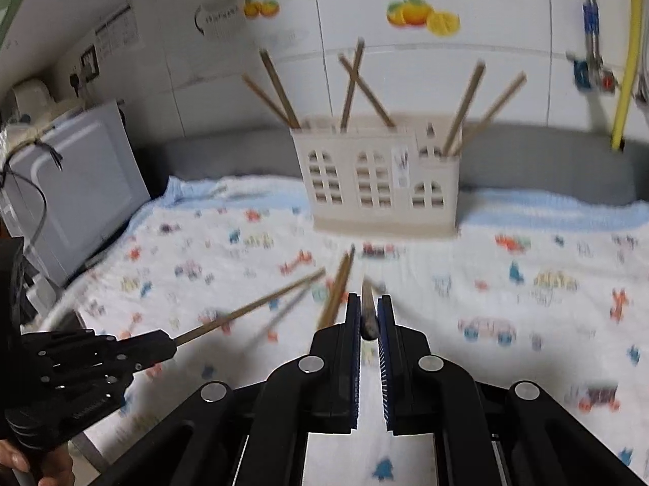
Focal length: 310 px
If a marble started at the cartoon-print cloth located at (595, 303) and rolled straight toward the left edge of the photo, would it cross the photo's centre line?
yes

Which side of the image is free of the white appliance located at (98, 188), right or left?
right

